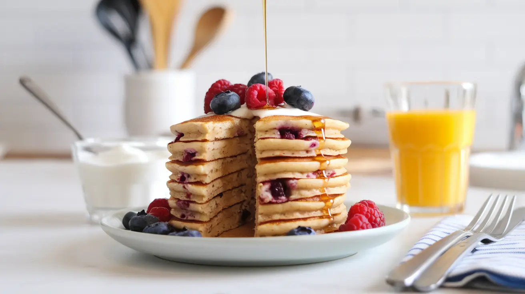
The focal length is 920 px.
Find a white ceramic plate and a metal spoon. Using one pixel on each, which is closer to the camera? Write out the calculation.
White ceramic plate: at (255, 245), depth ≈ 56.5 cm
Metal spoon: at (47, 102), depth ≈ 82.4 cm
Comparison: 56.5 < 82.4
Closer: white ceramic plate
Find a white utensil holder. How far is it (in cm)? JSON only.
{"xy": [158, 101], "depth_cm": 129.7}
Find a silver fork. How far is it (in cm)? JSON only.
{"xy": [433, 252], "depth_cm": 56.7}
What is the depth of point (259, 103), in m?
0.67
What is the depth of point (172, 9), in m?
1.29
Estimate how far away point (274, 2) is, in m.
1.41
